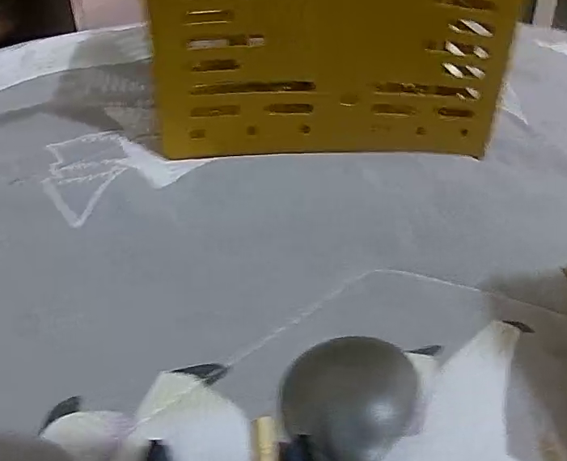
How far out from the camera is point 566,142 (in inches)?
9.62

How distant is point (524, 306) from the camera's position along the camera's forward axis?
0.157 metres

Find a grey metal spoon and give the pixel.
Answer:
(349, 393)

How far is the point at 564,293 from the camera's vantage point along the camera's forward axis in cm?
16.3

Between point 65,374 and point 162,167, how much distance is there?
0.100m

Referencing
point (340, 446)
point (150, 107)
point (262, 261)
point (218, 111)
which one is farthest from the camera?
point (150, 107)

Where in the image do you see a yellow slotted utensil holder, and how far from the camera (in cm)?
(332, 21), 18.0 cm

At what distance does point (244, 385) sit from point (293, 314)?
0.029 metres

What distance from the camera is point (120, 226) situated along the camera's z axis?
0.175 m

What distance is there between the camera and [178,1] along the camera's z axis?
0.167 m

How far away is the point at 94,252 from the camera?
0.543 ft

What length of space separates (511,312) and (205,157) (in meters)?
0.136

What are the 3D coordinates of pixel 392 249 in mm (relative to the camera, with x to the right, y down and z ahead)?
(38, 6, 173)

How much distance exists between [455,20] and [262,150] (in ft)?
0.329

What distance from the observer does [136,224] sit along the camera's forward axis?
176 mm

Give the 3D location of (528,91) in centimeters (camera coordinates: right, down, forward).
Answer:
(15.5, -9.4, 28.3)

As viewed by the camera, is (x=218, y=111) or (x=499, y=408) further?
(x=218, y=111)

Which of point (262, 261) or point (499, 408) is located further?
point (262, 261)

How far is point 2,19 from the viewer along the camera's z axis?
2.716ft
